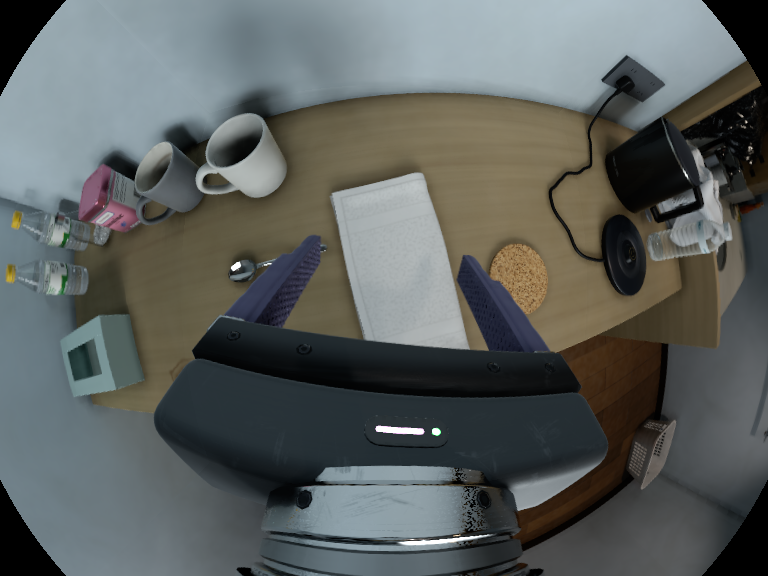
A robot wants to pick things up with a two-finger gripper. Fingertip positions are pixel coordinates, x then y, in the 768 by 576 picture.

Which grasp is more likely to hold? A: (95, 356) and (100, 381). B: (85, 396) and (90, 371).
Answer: B

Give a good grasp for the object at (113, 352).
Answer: [[97, 366], [106, 399]]

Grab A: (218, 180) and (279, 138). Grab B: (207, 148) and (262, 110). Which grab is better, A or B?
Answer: A

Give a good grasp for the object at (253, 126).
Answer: [[217, 177], [273, 129]]

